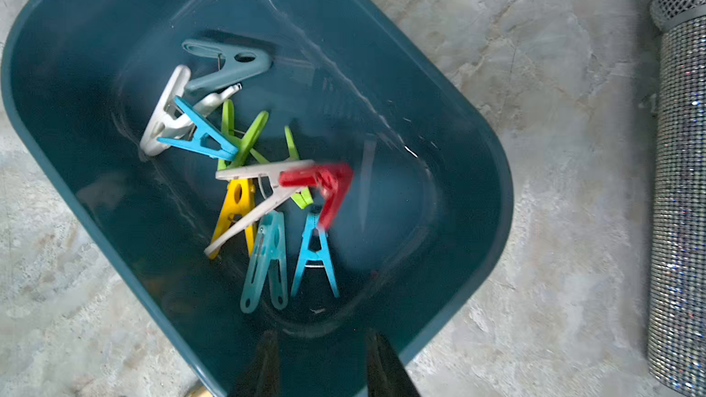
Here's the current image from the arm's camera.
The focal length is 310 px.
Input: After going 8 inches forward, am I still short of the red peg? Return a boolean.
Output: False
